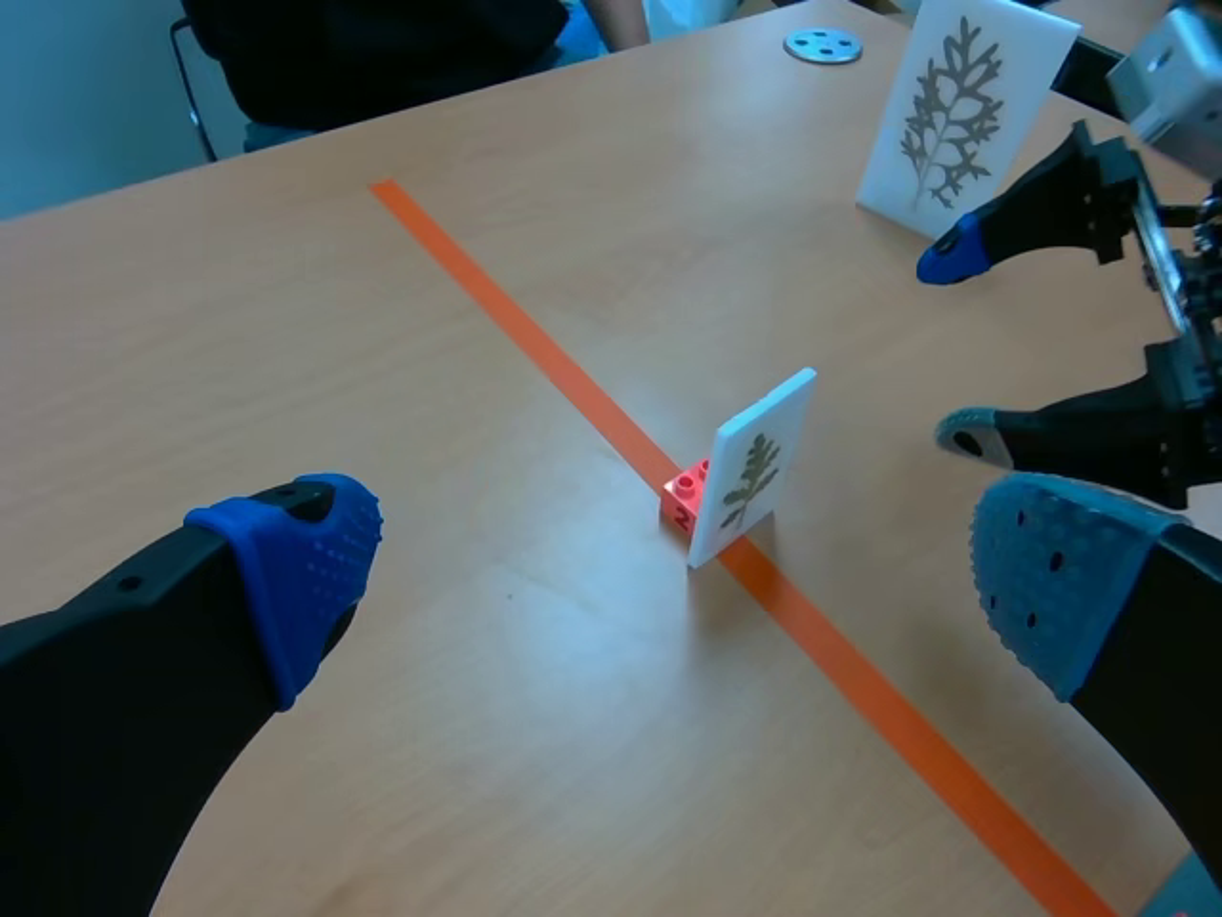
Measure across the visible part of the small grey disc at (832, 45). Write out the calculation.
Real span ≈ 7.7 cm
Edge pixels: (785, 45), (862, 45)
Span in the image = 862 − 785 = 77 px
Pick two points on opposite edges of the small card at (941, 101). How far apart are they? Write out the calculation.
Real span ≈ 9.2 cm
Edge pixels: (896, 80), (1024, 141)
Span in the image = √((1024 − 896)² + (141 − 80)²) = 142 px
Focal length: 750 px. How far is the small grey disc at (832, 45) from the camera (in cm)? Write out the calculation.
Distance from the camera = focal length × real span / span in the image = 750 × 7.7 / 77 = 75.0 cm
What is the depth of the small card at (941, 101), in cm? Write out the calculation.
Distance from the camera = focal length × real span / span in the image = 750 × 9.2 / 142 = 48.6 cm
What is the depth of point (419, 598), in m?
0.341
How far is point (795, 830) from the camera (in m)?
0.284
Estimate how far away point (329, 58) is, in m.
0.810
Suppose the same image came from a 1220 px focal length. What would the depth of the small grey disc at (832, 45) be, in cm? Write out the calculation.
Distance from the camera = focal length × real span / span in the image = 1220 × 7.7 / 77 = 122.0 cm
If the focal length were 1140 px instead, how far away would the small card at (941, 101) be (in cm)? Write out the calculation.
Distance from the camera = focal length × real span / span in the image = 1140 × 9.2 / 142 = 73.9 cm
